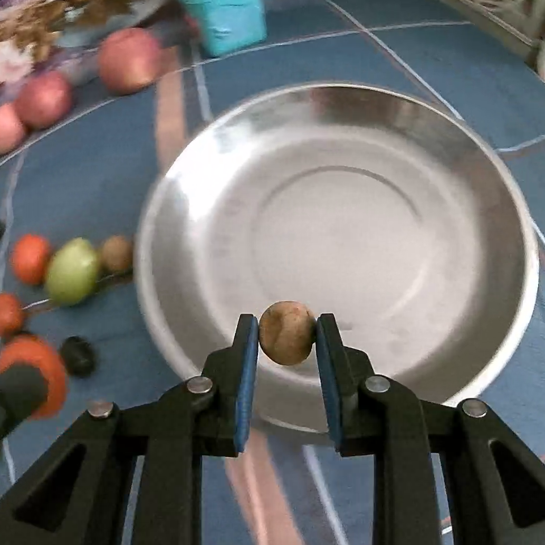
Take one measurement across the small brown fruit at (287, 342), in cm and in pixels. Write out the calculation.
True span ≈ 2.6 cm
Edge pixels: (287, 300), (287, 366)
Apparent span = 366 − 300 = 66 px
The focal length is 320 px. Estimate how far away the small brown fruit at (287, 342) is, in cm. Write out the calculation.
Depth = focal length × true span / apparent span = 320 × 2.6 / 66 = 12.6 cm
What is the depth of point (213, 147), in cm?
21.7
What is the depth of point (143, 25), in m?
0.319
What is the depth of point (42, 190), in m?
0.254
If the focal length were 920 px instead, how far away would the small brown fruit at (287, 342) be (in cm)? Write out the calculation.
Depth = focal length × true span / apparent span = 920 × 2.6 / 66 = 36.2 cm
